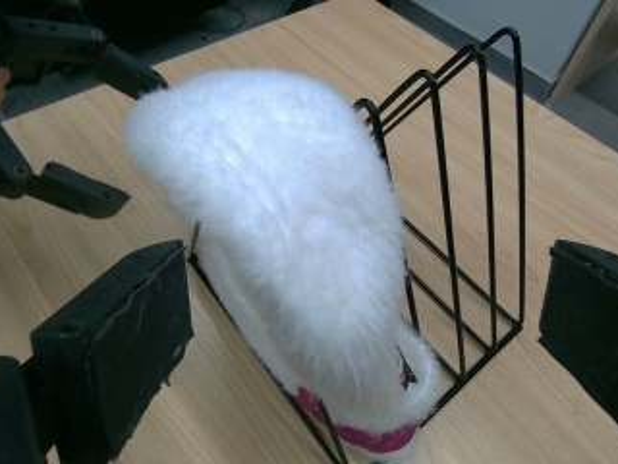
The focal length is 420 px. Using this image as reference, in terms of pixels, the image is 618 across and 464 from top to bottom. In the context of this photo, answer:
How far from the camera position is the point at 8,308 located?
301 millimetres

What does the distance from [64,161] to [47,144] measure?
1.20 inches

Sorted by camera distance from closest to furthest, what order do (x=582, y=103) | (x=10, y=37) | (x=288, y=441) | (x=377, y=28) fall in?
(x=10, y=37), (x=288, y=441), (x=377, y=28), (x=582, y=103)

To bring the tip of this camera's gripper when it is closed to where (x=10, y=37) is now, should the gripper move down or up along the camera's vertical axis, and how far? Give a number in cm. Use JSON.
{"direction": "up", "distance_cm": 10.2}

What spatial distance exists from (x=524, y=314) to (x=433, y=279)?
0.069 m

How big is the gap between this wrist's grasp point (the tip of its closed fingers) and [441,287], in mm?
220

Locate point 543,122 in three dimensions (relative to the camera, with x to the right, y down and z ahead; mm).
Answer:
(242, -113, 419)

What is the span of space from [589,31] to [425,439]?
1359 mm

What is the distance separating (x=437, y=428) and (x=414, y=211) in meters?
0.168

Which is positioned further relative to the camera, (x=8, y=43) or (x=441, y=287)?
(x=441, y=287)

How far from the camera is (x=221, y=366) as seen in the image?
27.7 cm

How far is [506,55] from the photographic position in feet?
4.525

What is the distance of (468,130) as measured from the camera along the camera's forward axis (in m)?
0.408

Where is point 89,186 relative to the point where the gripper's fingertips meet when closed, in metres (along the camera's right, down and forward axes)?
(-0.121, -0.028, 0.097)

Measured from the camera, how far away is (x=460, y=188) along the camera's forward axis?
0.366 meters

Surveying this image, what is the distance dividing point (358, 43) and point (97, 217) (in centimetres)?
38.0

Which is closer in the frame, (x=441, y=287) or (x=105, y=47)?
(x=105, y=47)

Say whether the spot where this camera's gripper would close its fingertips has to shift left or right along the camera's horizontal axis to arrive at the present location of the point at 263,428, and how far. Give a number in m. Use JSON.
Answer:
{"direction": "left", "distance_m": 0.042}

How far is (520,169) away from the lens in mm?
221

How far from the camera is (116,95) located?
1.422ft

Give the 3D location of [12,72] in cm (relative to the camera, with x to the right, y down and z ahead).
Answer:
(-15.6, -8.4, 22.7)

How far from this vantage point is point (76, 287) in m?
0.309

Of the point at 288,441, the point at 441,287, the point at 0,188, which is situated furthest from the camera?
the point at 441,287

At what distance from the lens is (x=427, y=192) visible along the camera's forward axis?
0.362 meters

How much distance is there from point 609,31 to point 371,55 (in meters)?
1.207

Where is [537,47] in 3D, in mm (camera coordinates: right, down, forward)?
(727, -587, 1290)

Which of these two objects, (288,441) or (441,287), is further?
(441,287)
